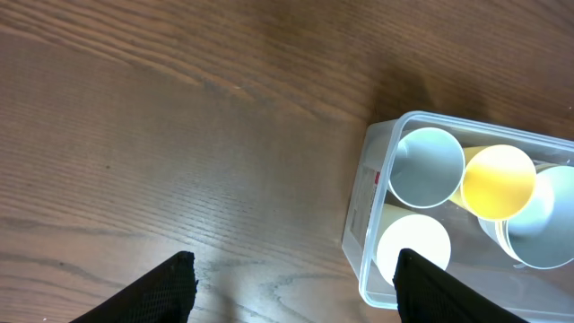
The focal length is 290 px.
Operator: The point at (317, 143) nearer to the lens than the point at (394, 301)? Answer yes or no.
Robot: No.
Operator: In terms of distance from the camera, does the point at (454, 170) exceed the point at (203, 212)? Answer yes or no.
Robot: No.
Operator: Find the depth of the point at (335, 69). A rough figure will do.
Robot: 34 centimetres or so.
Operator: Any idea how far the point at (335, 69) is from the point at (317, 143)? A rough figure will do.
Robot: It's about 9 centimetres.
Operator: Find the depth of the point at (163, 119). A rough figure will do.
Robot: I'd say 32 centimetres.
